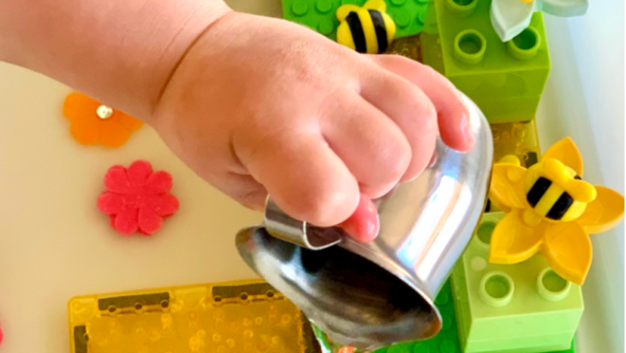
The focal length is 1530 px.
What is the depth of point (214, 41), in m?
0.389
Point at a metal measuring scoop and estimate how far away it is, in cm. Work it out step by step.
Pixel: (384, 263)
Opposite edges: (295, 305), (487, 185)
Span in pixels = sqrt((487 - 295)**2 + (305 - 185)**2) = 226 px
True span ~ 5.7 cm
Depth = focal length * true span / span in pixels = 1530 * 5.7 / 226 = 38.6 cm
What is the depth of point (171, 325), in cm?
49.1
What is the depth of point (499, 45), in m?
0.467
